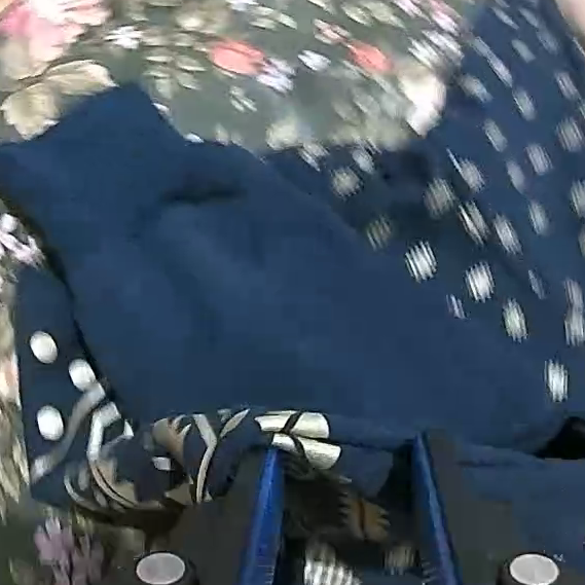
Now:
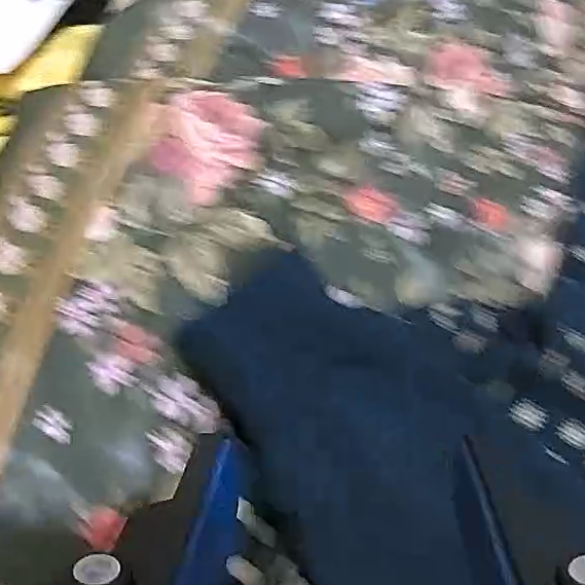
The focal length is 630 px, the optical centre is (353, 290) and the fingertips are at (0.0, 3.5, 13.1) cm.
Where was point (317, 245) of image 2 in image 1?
[167, 93]
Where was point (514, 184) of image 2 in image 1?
[398, 32]
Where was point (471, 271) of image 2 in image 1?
[346, 114]
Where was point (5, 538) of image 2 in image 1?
out of view
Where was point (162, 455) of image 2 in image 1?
out of view
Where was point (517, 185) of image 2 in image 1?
[402, 33]
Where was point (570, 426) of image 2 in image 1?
[470, 273]
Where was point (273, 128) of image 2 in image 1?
out of view
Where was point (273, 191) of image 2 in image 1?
[120, 43]
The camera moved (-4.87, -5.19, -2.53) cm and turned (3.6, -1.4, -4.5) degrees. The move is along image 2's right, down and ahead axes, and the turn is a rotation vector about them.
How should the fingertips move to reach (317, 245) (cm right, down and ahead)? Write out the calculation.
In image 1: (167, 93)
Lens distortion: too large to triangulate
Estimated depth ≈ 28.5 cm
Right of the camera = (x - centre x) × depth / focal length = (317 - 353) × 28.5 / 630 = -1.6 cm
Down from the camera = (y - centre y) × depth / focal length = (245 - 290) × 28.5 / 630 = -2.0 cm
Offset = (right, down, depth) - fingertips = (-1.6, -2.0, 28.5) - (0.0, 3.5, 13.1) = (-1.6, -5.5, 15.4) cm
Between the fingers? no
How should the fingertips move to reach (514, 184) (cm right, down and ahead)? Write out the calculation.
In image 1: (398, 32)
Lens distortion: too large to triangulate
Estimated depth ≈ 33.3 cm
Right of the camera ≈ 8.8 cm
Down from the camera ≈ -5.8 cm
Offset = (right, down, depth) - fingertips = (8.8, -5.8, 33.3) - (0.0, 3.5, 13.1) = (8.8, -9.3, 20.2) cm
Between the fingers? no
